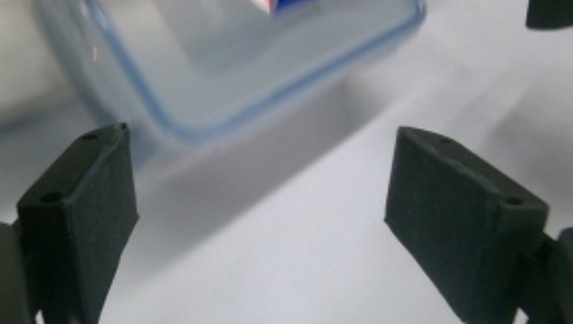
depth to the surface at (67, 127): 20.5 cm
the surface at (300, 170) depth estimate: 25.0 cm
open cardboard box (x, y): No open cardboard box in view
